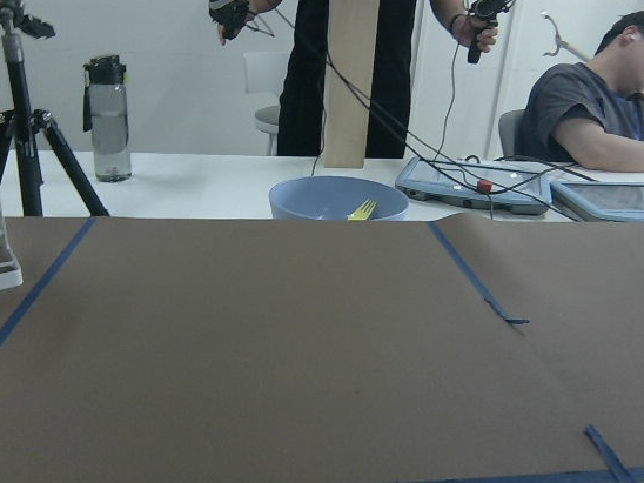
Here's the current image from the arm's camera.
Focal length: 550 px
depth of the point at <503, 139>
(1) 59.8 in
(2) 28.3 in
(1) 59.8 in
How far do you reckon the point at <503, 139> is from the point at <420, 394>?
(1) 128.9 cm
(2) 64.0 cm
(1) 128.9 cm
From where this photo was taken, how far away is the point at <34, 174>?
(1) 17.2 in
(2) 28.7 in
(2) 28.7 in
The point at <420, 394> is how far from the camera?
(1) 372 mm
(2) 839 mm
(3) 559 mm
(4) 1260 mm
(1) 372 mm
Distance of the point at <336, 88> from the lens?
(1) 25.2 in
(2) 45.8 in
(2) 45.8 in
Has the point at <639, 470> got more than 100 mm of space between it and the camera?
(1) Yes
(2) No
(1) Yes
